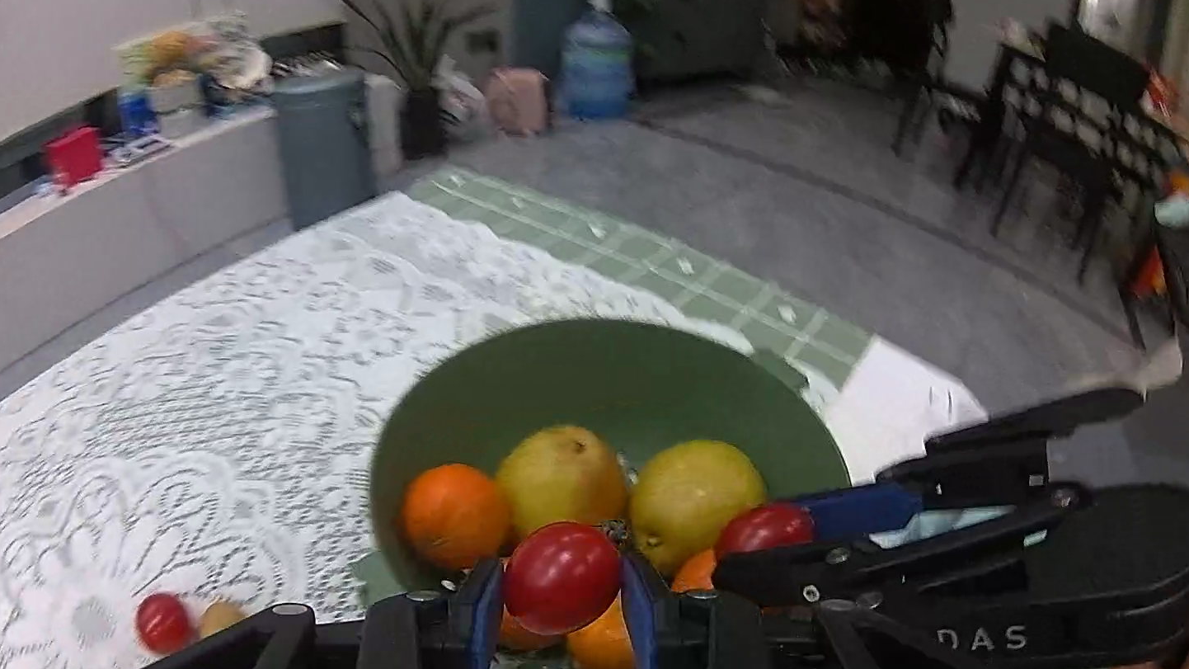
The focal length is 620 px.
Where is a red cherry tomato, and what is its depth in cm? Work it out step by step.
Location: (563, 577)
Endpoints: (562, 522), (562, 634)
Size in the image = 634 − 522 = 112 px
Actual size ≈ 2.8 cm
Distance from the camera = focal length × actual size / size in the image = 620 × 2.8 / 112 = 15.5 cm
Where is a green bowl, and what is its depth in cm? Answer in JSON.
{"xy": [650, 388], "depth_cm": 32.0}
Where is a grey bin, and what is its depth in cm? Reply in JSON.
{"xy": [320, 112], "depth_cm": 123.6}
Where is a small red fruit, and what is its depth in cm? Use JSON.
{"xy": [769, 525], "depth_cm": 18.4}
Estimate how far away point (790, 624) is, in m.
0.096
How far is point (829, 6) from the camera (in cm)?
367.6
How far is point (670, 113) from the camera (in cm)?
237.7
